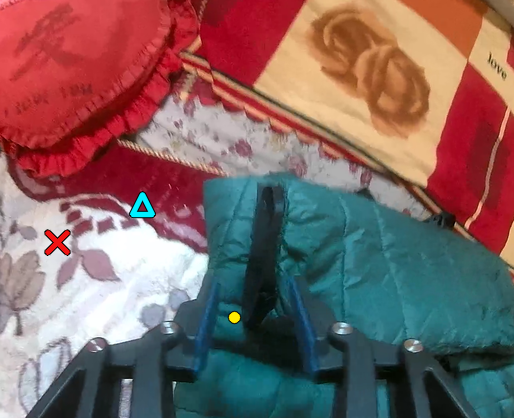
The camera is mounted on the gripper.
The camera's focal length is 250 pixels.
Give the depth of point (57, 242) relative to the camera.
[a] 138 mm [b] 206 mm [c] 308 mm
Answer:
[b] 206 mm
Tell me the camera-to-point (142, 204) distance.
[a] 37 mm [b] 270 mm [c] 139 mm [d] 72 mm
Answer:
[b] 270 mm
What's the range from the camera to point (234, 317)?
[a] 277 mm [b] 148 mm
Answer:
[b] 148 mm
